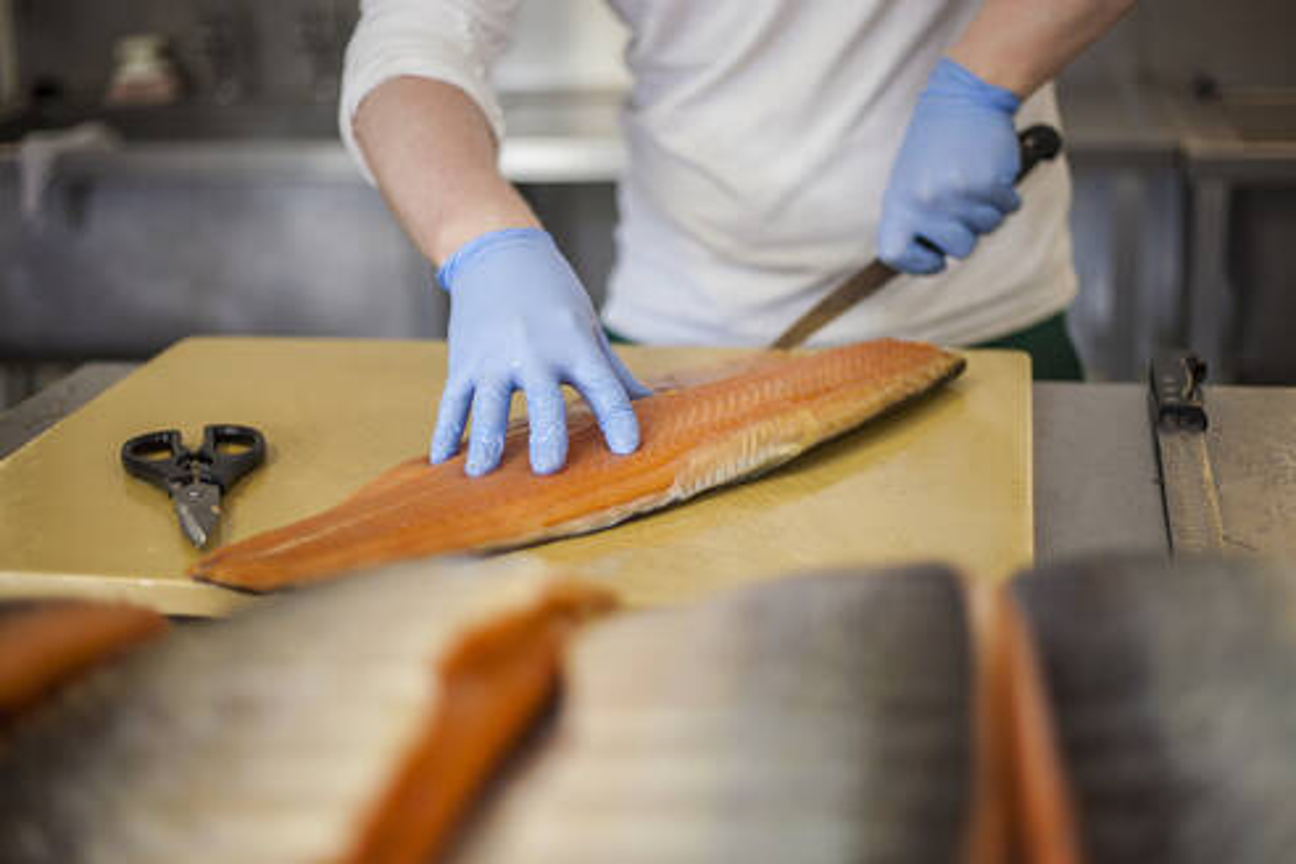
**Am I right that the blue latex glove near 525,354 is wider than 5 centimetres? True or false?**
true

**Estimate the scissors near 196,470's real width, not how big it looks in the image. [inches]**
3.8

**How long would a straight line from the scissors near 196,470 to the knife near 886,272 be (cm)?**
64.6

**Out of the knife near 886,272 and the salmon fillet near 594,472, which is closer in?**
salmon fillet

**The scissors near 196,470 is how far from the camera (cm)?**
155.1

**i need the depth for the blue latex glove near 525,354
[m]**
1.585

